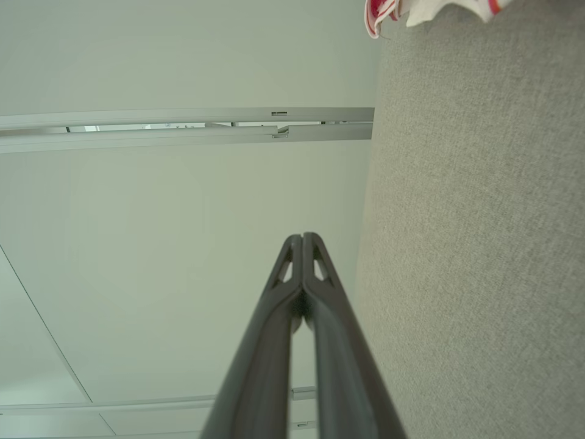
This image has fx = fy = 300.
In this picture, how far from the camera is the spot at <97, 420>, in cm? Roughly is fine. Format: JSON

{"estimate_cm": 120}

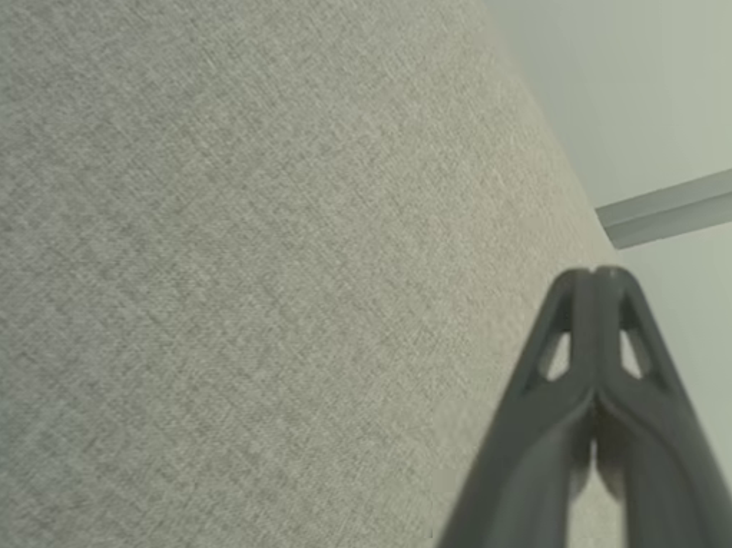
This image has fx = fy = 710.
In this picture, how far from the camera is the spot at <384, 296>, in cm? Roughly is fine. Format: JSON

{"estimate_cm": 24}

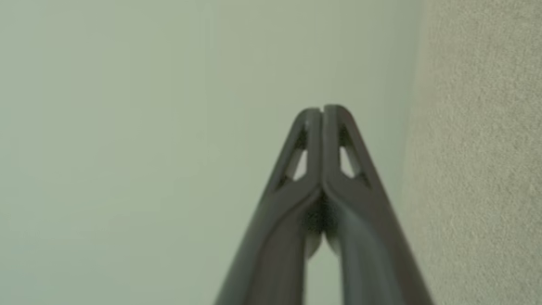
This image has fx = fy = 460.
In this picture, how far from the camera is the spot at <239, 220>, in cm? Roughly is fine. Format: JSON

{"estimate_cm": 98}

